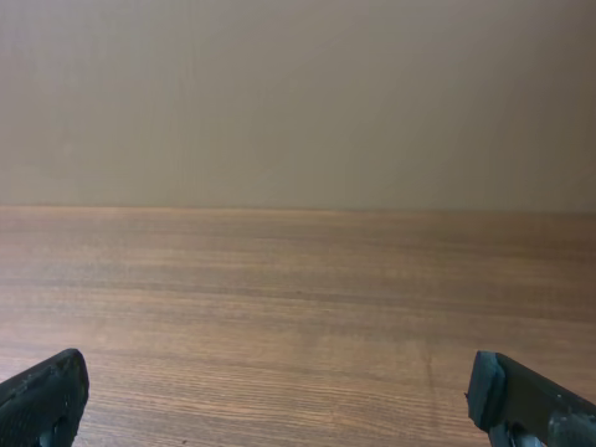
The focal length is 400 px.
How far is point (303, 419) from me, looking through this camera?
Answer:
29.6cm
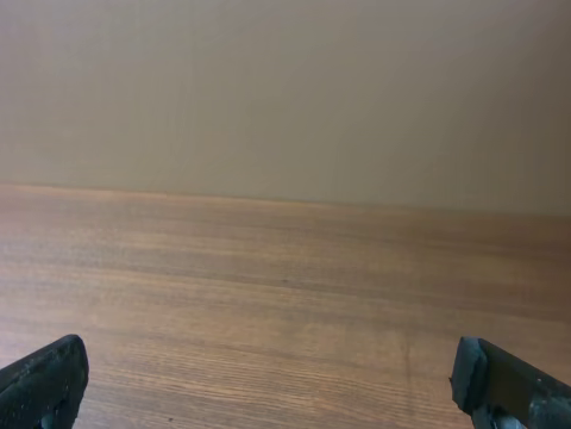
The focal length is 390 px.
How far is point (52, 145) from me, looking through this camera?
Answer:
64.7cm
